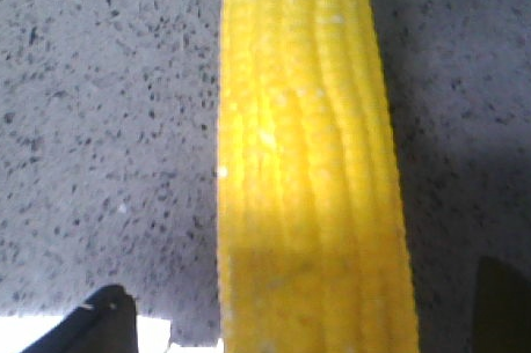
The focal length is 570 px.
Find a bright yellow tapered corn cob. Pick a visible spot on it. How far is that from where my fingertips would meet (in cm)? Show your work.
Where the fingertips would meet: pixel (313, 323), depth ≈ 11.7 cm
Bright yellow tapered corn cob: pixel (321, 333), depth ≈ 13.2 cm
Forward = object depth − fingertip depth = 13.2 − 11.7 = 1.5 cm
Right of the fingertips ≈ 0.2 cm
Down from the fingertips ≈ 0.7 cm
Distance = √(forward² + right² + down²) = √(1.5² + 0.2² + 0.7²) = 1.7 cm
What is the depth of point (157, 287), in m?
0.178
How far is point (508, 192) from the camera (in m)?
0.182
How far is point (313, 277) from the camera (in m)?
0.133
